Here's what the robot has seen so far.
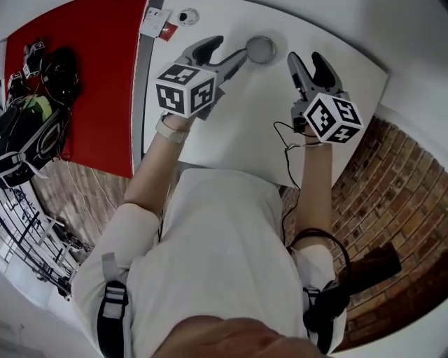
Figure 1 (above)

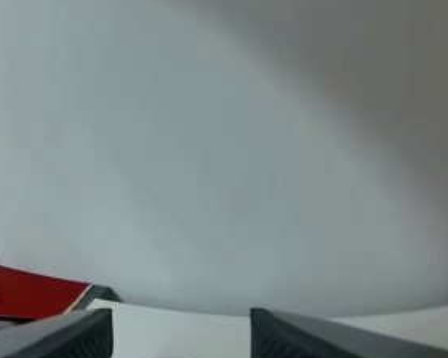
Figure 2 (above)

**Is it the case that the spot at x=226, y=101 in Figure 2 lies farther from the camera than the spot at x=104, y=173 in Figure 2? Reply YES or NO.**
NO

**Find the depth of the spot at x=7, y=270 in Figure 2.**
30.9 in

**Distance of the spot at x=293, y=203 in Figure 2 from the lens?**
9.7 in

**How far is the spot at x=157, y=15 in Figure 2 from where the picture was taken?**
8.2 in

